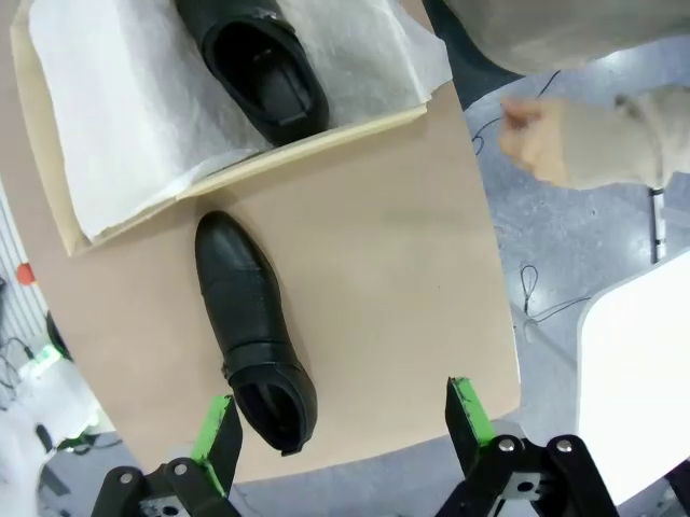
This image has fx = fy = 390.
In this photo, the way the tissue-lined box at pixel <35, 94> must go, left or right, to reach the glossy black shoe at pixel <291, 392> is right.
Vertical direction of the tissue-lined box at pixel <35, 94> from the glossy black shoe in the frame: up
